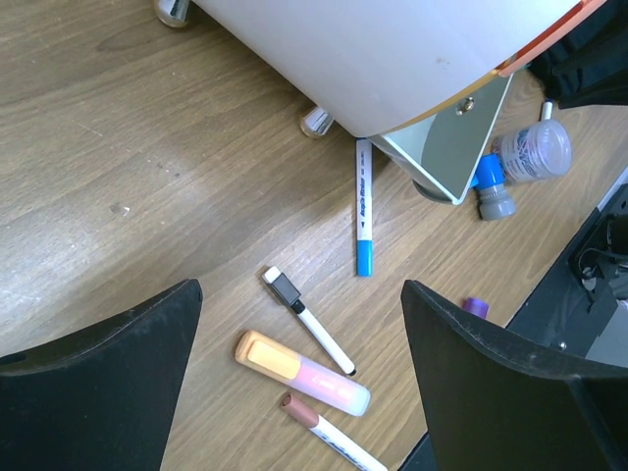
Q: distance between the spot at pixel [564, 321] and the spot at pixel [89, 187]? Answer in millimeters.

About 514 mm apart.

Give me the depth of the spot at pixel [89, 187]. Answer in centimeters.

The camera is 23.7 cm from the spot at pixel [89, 187].

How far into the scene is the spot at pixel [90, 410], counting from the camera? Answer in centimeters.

The depth is 7.8 cm.

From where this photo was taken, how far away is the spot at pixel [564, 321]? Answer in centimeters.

About 46.2 cm.

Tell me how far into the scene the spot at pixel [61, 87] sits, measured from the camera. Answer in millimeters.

Roughly 233 mm.

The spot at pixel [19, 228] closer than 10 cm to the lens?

nope

